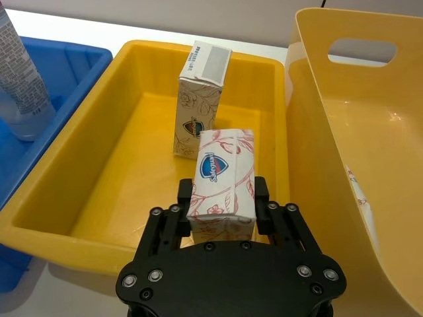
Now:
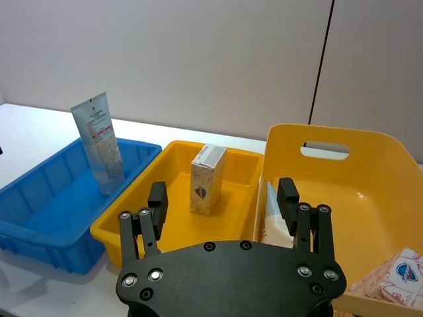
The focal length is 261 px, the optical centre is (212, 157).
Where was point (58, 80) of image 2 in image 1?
out of view
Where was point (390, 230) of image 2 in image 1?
out of view
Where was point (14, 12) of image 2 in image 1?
out of view
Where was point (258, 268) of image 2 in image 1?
on the gripper
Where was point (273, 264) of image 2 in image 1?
on the gripper
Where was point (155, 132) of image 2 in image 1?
[93, 31]
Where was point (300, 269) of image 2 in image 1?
on the gripper
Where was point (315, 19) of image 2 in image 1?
out of view
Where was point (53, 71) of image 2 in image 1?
out of view
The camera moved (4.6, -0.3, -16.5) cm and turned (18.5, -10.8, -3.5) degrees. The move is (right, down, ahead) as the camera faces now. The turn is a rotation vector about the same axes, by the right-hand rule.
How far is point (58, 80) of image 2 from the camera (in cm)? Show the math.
Same point in image 1: out of view, so can't triangulate
Depth ≈ 72.4 cm
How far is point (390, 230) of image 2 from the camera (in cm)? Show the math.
Same point in image 1: out of view, so can't triangulate
Depth ≈ 37.8 cm
